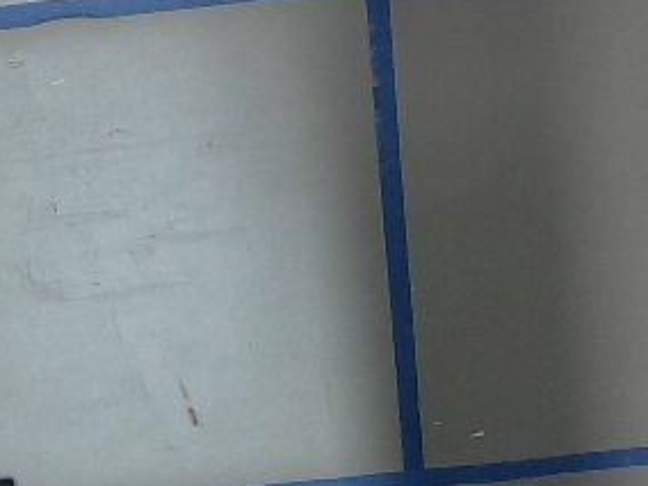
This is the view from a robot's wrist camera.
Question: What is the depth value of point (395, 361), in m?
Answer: 0.500 m.

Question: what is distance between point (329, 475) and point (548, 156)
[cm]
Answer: 18.2 cm.

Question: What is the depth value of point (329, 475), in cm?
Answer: 51.5 cm.

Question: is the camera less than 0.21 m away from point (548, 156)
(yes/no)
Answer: No.

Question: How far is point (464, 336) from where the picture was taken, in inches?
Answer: 19.6 in.

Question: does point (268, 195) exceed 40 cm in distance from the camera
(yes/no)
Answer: Yes.

